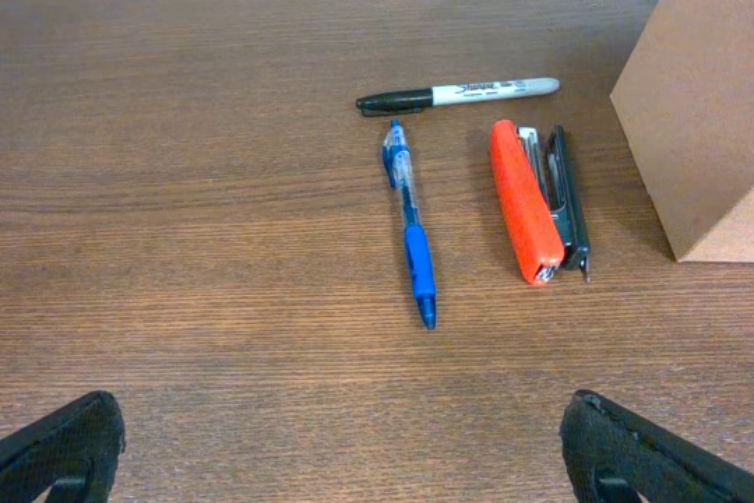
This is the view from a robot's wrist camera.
Query: Relative to the hand, does the blue pen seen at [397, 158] fall on the left or right?
Result: Right
Query: What vertical correction in the tool frame aligns the tool tip with the blue pen?
Result: 0.003 metres up
Query: How far past the fingertips, in the pointing direction, is the blue pen?
Result: 0.198 metres
